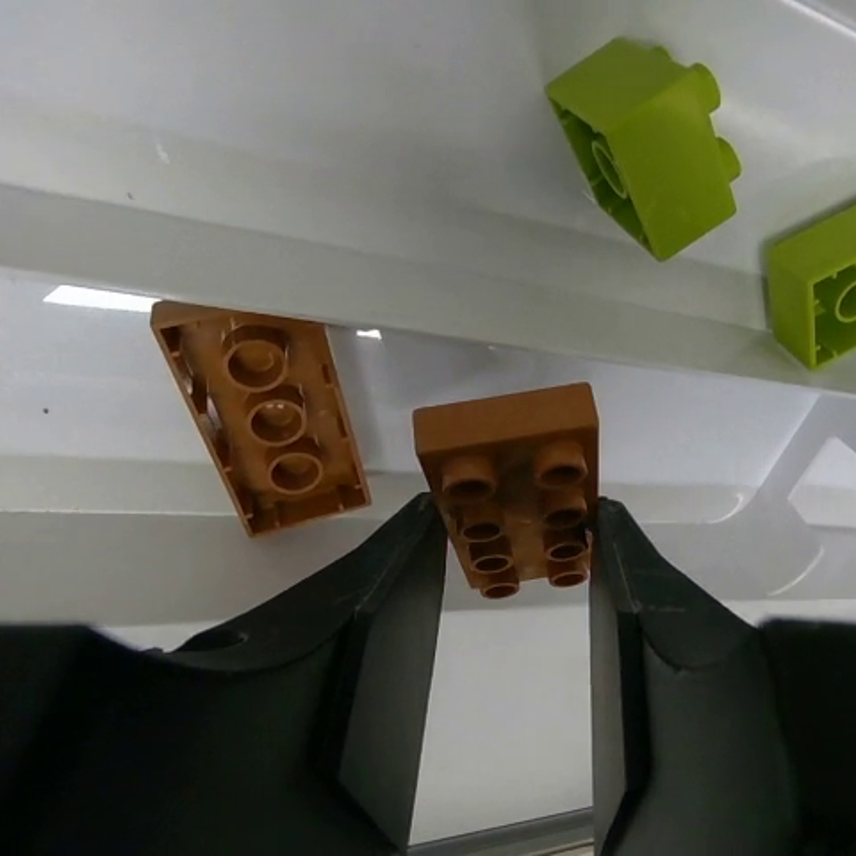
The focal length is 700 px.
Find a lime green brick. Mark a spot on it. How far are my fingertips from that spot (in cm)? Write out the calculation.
Where the fingertips would meet: at (506, 513), depth ~ 14.9 cm
Lime green brick: at (632, 107), depth ~ 12.3 cm
Ahead = object depth - fingertip depth = 12.3 - 14.9 = -2.6 cm
Right of the fingertips ~ 2.3 cm
Down from the fingertips ~ -7.5 cm
Distance = sqrt(ahead**2 + right**2 + down**2) = sqrt((-2.6)**2 + 2.3**2 + (-7.5)**2) = 8.3 cm
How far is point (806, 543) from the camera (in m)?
0.246
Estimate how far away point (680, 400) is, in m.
0.218
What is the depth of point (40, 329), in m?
0.140
